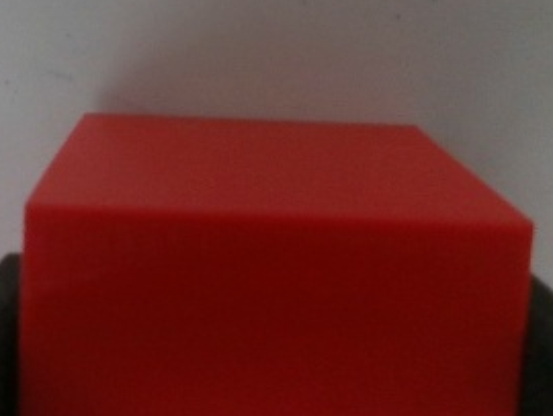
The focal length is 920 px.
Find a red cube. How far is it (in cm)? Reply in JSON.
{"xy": [275, 287], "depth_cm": 10.0}
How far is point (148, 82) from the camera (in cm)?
14.1
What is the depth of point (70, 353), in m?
0.100
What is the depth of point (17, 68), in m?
0.140
